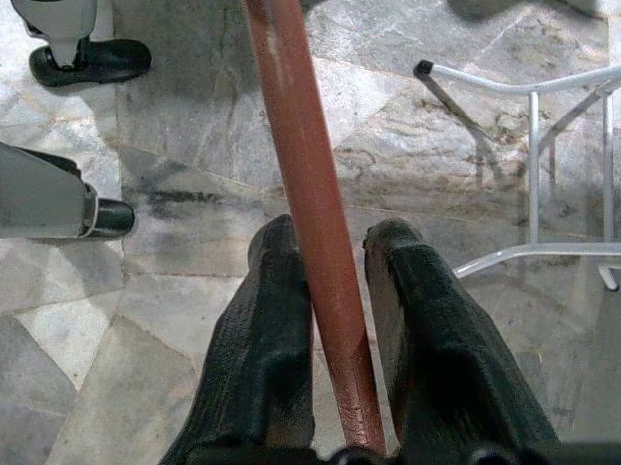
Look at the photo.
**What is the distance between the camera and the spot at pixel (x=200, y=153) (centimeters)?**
75.7 centimeters

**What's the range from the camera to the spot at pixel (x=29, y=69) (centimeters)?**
69.4 centimeters

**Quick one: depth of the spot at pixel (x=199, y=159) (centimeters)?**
75.6 centimeters

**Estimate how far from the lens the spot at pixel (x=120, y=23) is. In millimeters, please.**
726 millimeters

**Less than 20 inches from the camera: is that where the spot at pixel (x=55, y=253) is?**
no

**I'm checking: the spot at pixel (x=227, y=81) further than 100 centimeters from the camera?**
no

